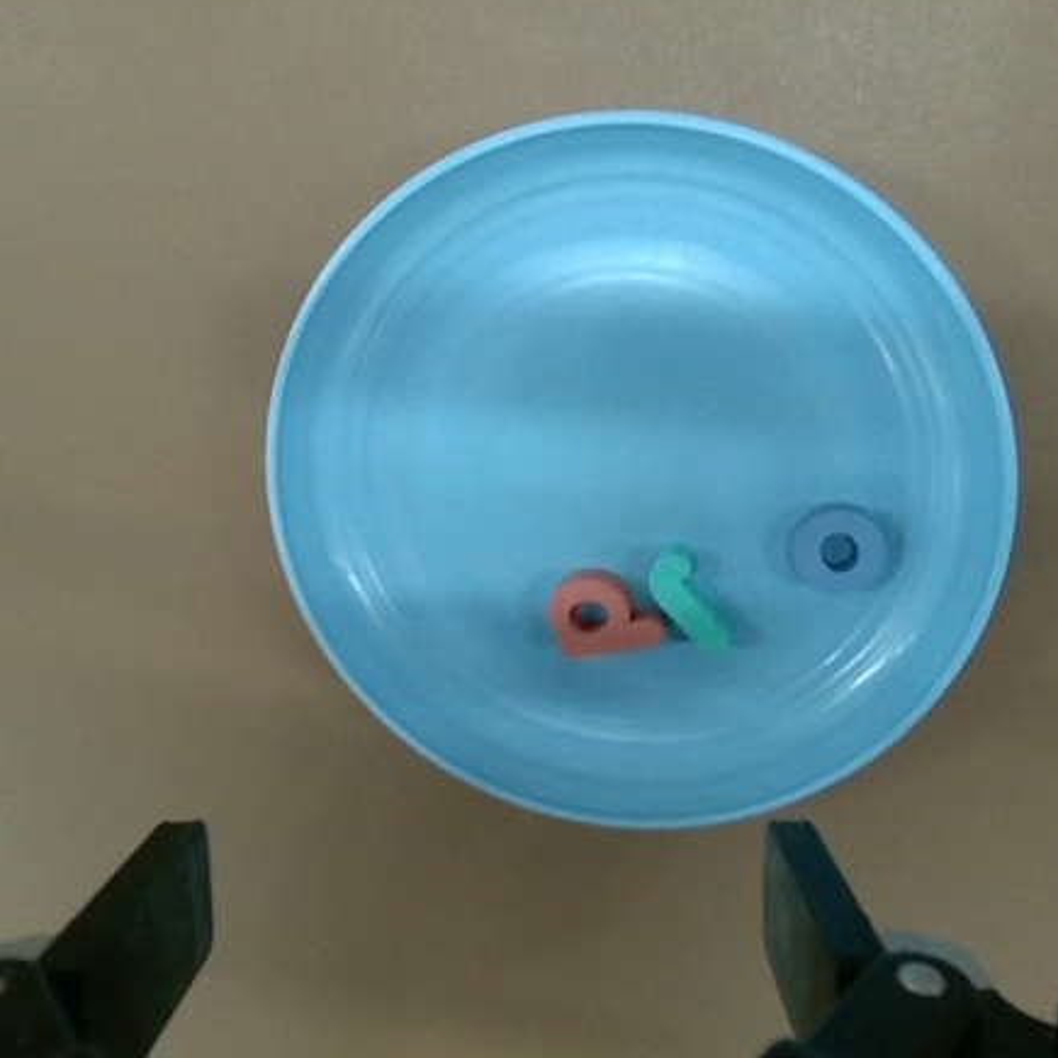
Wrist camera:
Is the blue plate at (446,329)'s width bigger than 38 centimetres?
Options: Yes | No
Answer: No
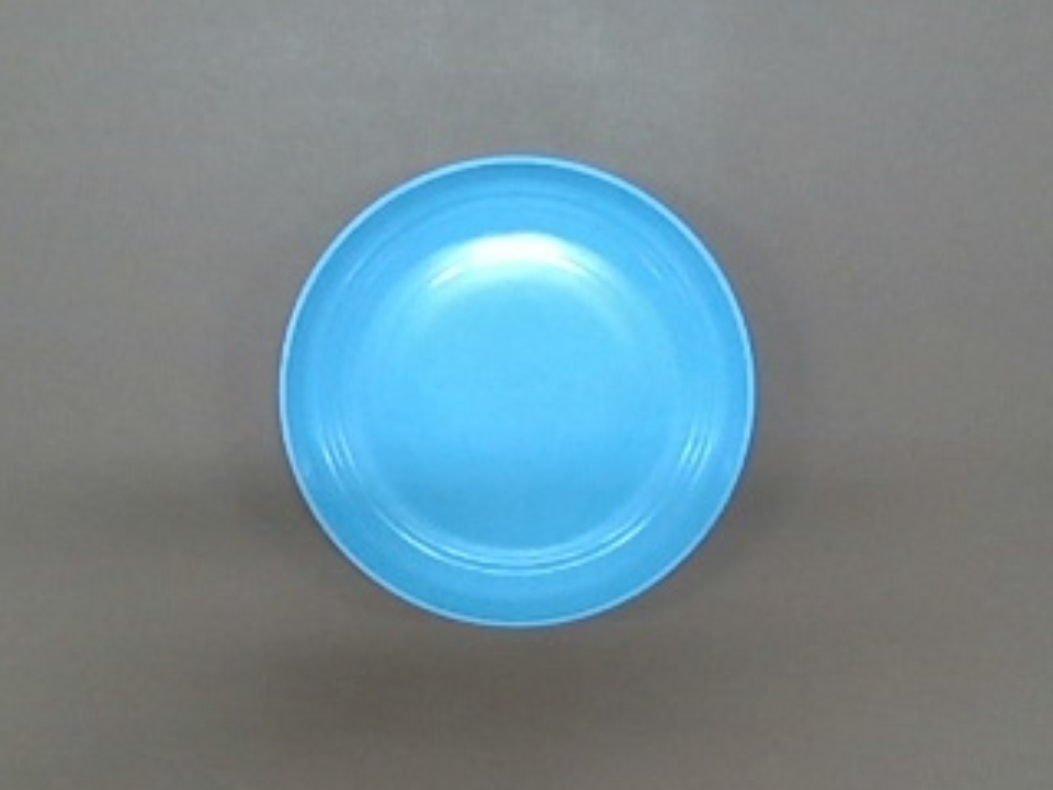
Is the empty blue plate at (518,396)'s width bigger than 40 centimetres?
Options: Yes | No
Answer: No
